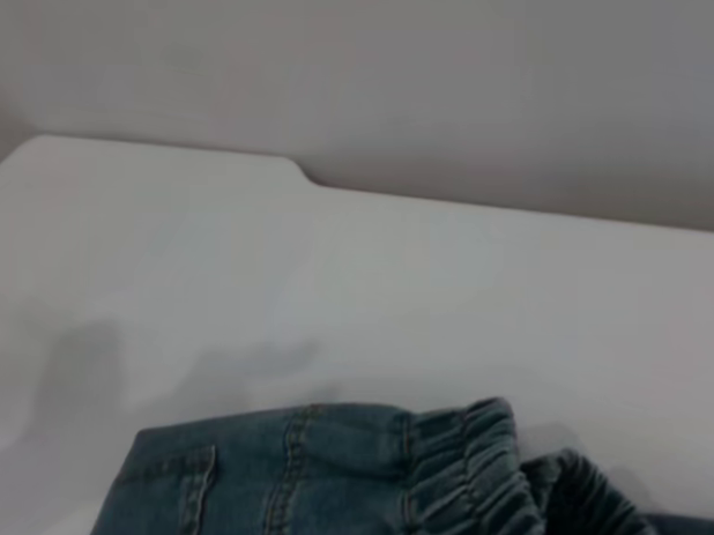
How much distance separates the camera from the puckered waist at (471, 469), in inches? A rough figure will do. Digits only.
9
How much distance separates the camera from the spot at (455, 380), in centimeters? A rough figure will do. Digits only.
33
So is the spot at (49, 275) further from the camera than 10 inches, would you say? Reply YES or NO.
YES
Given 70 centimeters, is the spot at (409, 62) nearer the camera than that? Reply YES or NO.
YES
